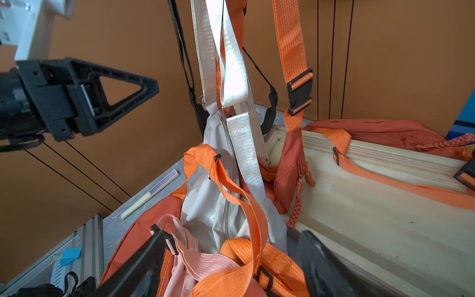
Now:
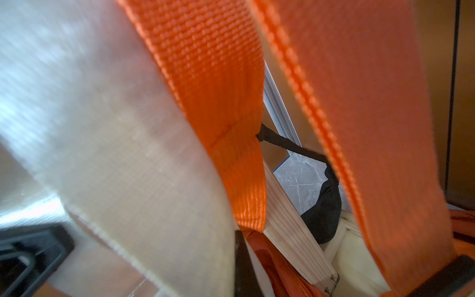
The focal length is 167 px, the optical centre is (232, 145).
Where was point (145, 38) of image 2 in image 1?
out of view
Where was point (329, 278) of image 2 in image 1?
[265, 158]
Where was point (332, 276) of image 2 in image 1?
[267, 159]
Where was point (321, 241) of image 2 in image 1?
[263, 134]
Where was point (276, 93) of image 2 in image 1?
hidden
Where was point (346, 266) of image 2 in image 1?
[275, 157]
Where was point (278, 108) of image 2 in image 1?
hidden
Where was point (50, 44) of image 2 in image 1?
out of view
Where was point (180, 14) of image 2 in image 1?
out of view
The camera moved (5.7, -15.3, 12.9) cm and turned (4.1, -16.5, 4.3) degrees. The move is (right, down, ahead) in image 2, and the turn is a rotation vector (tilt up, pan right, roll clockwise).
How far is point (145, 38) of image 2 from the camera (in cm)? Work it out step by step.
Same point in image 1: out of view, so can't triangulate
Estimated depth ~ 4.4 cm
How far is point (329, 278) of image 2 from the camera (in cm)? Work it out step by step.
Same point in image 1: (265, 158)
Lens distortion: small, but non-square pixels can throw off triangulation
Estimated depth ~ 27.9 cm
